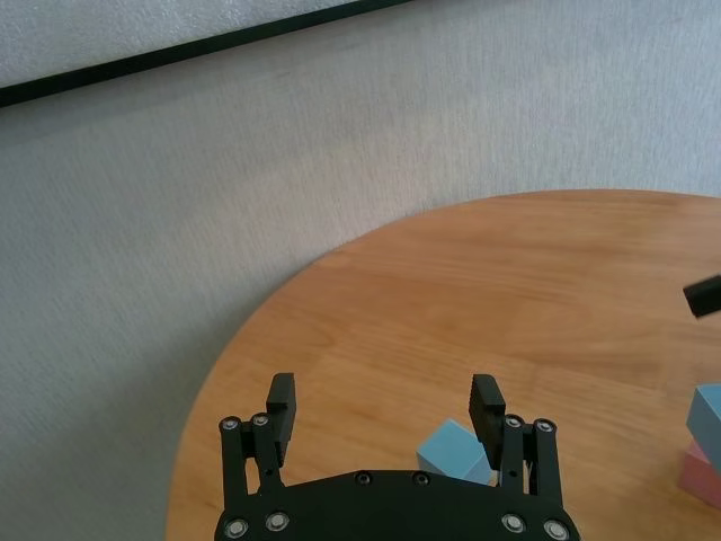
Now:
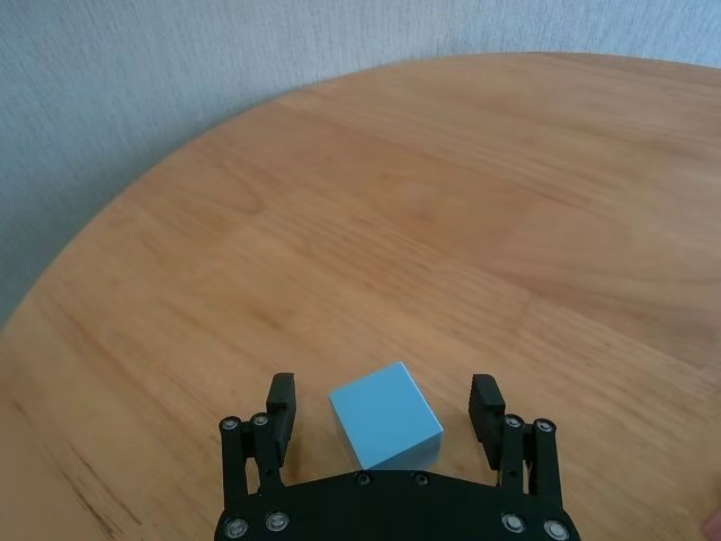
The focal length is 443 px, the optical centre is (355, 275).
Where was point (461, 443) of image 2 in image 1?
hidden
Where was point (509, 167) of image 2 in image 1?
[498, 282]
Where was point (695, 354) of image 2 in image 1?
[649, 381]
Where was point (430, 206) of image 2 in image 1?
[451, 319]
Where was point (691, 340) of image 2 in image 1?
[644, 373]
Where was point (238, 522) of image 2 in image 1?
on the gripper
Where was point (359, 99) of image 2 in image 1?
[378, 252]
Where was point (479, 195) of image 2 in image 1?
[482, 305]
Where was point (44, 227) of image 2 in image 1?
[149, 388]
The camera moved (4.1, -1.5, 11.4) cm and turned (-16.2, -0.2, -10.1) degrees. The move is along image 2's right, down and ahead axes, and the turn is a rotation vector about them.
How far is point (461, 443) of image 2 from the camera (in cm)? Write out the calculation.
Match in image 1: hidden, so can't triangulate
Depth ≈ 17.3 cm
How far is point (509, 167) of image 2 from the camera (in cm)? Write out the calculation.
Match in image 1: (498, 282)
Lens distortion: small
Corrected for the turn = (498, 282) rotated by (16.2, 0.2, 10.1) degrees = (511, 181)
Parallax in y = 181 - 167 = 14 px
Pixels from centre = 181 - 275 = -94 px
Depth = (focal length * move down - pixels from centre * move ahead) / parallax = (443 * (-1.5) - (-94) * 11.4) / 14 = (-664.5 - (-1071.6)) / 14 = 407.1 / 14 = 29.1 cm
